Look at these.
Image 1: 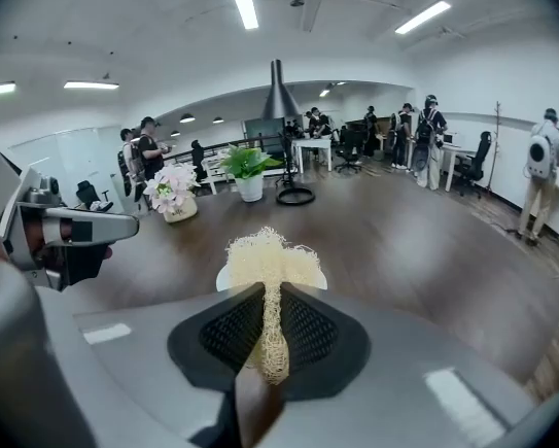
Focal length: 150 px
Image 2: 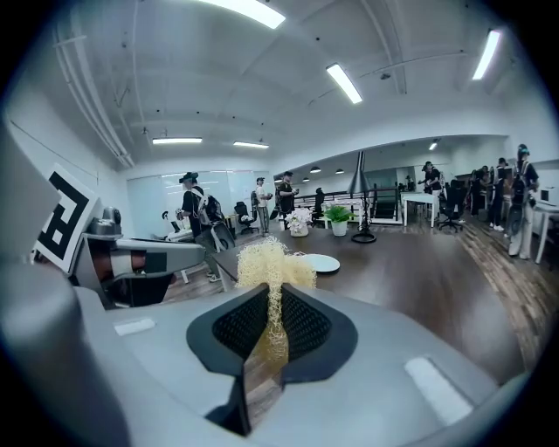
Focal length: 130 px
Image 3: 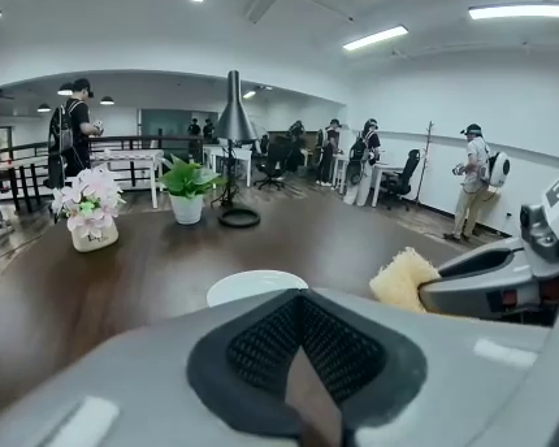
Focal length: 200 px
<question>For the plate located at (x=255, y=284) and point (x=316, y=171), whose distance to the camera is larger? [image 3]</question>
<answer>point (x=316, y=171)</answer>
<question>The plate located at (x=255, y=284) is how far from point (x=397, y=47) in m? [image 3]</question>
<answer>4.54 m</answer>
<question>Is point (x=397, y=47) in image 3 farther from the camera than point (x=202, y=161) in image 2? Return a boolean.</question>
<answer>false</answer>
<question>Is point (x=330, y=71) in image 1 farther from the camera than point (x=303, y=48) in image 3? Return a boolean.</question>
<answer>false</answer>
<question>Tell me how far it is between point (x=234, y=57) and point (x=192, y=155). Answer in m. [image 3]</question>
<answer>2.15 m</answer>
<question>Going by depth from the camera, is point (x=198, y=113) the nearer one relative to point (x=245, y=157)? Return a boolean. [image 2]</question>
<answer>true</answer>
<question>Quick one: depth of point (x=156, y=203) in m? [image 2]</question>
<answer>3.09 m</answer>
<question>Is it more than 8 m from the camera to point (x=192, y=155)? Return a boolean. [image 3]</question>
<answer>false</answer>
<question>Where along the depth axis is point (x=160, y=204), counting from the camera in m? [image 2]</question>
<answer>3.15 m</answer>
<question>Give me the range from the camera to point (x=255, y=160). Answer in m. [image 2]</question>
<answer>5.07 m</answer>
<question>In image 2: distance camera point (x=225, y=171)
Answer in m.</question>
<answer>4.36 m</answer>
